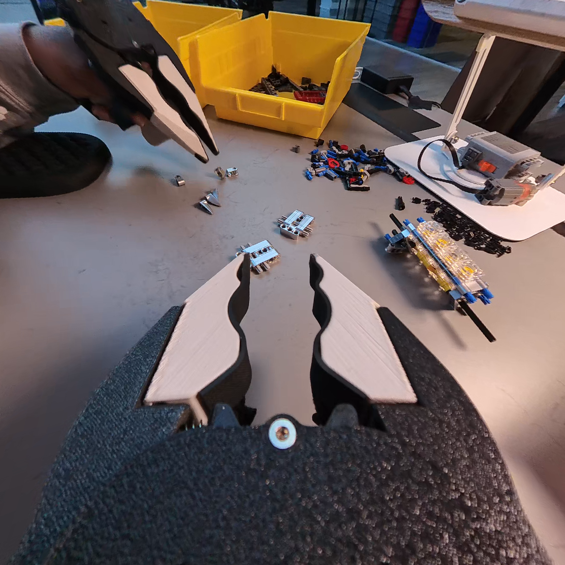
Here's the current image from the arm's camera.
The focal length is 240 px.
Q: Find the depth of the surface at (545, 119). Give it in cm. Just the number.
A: 220.4
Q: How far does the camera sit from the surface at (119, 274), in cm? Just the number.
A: 22.2
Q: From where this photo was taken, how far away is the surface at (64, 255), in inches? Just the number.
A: 9.1
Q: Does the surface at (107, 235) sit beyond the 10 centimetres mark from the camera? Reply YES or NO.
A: YES
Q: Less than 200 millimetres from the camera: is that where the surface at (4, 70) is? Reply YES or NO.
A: NO
